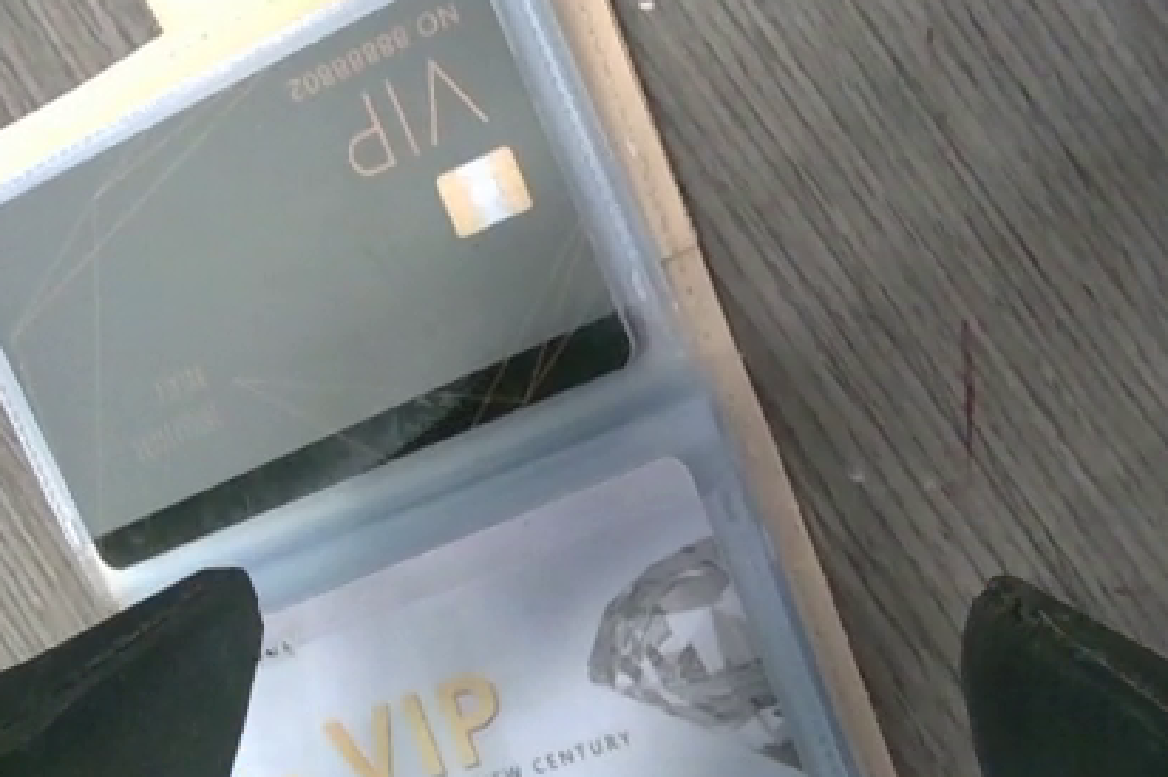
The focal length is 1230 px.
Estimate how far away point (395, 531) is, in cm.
16.8
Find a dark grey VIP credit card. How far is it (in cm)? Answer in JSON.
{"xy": [287, 299], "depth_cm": 16.5}
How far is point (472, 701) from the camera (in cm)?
16.5
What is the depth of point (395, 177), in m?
0.160
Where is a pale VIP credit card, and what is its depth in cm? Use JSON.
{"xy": [542, 752], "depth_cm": 16.3}
